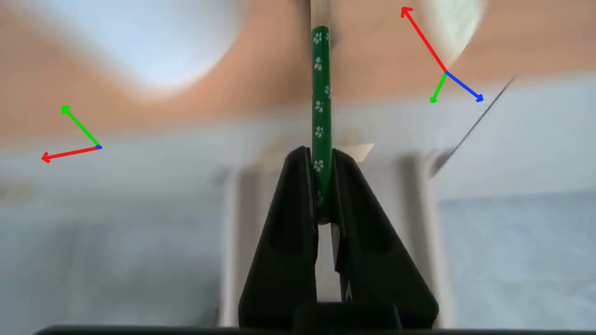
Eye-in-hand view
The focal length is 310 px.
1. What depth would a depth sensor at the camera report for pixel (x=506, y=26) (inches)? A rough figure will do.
10 inches
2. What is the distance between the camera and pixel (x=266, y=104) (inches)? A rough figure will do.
12 inches
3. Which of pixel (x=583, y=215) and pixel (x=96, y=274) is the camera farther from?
pixel (x=96, y=274)
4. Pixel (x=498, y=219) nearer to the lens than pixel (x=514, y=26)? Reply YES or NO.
NO
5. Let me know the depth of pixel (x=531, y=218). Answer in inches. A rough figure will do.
33 inches
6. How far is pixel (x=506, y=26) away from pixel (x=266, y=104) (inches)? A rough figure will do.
9 inches
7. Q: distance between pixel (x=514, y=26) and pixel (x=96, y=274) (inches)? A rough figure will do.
55 inches
